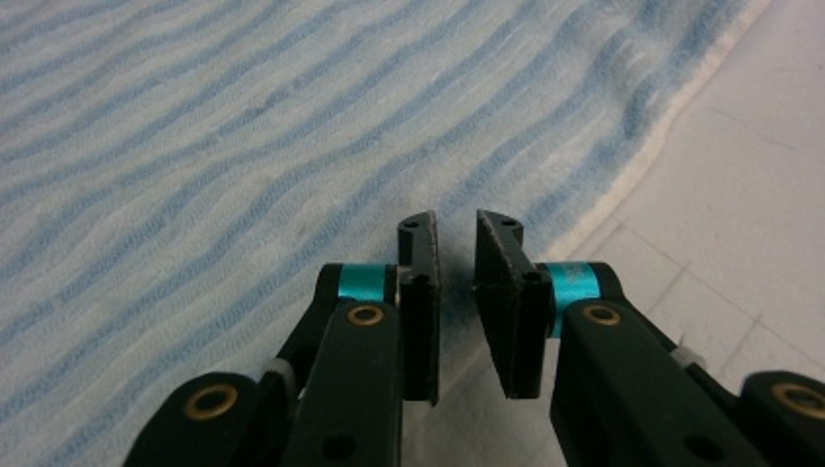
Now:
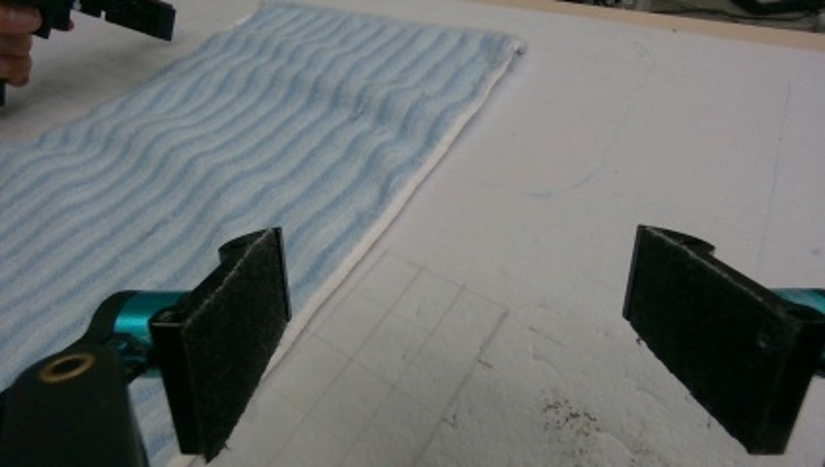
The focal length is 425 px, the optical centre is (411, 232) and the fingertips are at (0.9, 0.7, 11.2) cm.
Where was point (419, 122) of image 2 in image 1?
[675, 5]
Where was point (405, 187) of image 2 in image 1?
[667, 113]
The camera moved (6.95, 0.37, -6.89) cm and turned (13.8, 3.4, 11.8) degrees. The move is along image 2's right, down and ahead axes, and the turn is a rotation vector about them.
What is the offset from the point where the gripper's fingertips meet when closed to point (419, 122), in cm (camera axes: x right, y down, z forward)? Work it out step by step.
In image 1: (675, 5)
Lens distortion: small
With the camera's turn undone = (675, 5) rotated by (-13.8, -3.4, -11.8) degrees = (582, 89)
Disparity in x = 582 - 419 = 163 px
Pixels from centre = 582 - 411 = 171 px
Depth = (focal length × move right - pixels from centre × move ahead) / disparity = (425 × 6.95 - 171 × (-6.89)) / 163 = (2953.75 - (-1178.19)) / 163 = 4131.94 / 163 = 25.3 cm
Right of the camera = (x - centre x) × depth / focal length = (419 - 411) × 25.3 / 425 = 0.5 cm
Down from the camera = (y - centre y) × depth / focal length = (122 - 232) × 25.3 / 425 = -6.5 cm
From the fingertips = (right, down, depth) - fingertips = (0.5, -6.5, 25.3) - (0.9, 0.7, 11.2) = (-0.4, -7.2, 14.1) cm
Between the fingers? no
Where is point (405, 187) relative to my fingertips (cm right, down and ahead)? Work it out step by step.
In image 1: (667, 113)
Lens distortion: small
With the camera's turn undone = (667, 113) rotated by (-13.8, -3.4, -11.8) degrees = (606, 177)
Disparity in x = 606 - 405 = 201 px
Pixels from centre = 606 - 411 = 195 px
Depth = (focal length × move right - pixels from centre × move ahead) / disparity = (425 × 6.95 - 195 × (-6.89)) / 201 = (2953.75 - (-1343.55)) / 201 = 4297.3 / 201 = 21.4 cm
Right of the camera = (x - centre x) × depth / focal length = (405 - 411) × 21.4 / 425 = -0.3 cm
Down from the camera = (y - centre y) × depth / focal length = (187 - 232) × 21.4 / 425 = -2.3 cm
From the fingertips = (right, down, depth) - fingertips = (-0.3, -2.3, 21.4) - (0.9, 0.7, 11.2) = (-1.2, -3.0, 10.2) cm
Between the fingers? no
